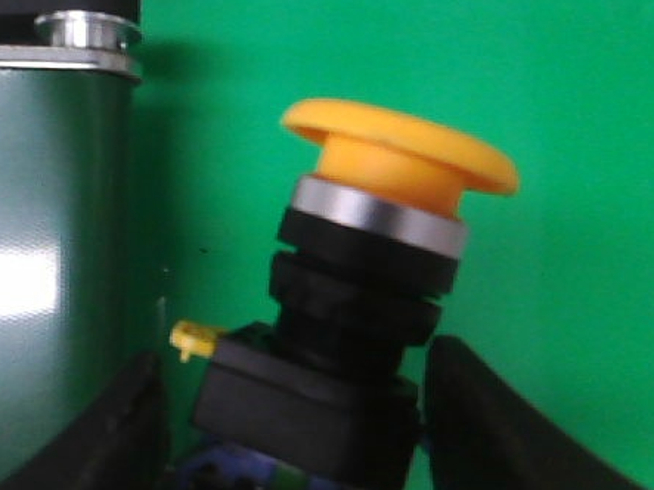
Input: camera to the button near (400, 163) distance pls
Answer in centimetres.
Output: About 10.4 centimetres.
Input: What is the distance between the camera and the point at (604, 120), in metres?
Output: About 0.276 metres.
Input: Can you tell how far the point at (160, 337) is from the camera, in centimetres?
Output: About 23.6 centimetres.
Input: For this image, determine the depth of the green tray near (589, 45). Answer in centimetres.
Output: About 27.7 centimetres.
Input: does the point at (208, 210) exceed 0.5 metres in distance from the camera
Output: No.
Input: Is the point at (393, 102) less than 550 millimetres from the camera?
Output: Yes.
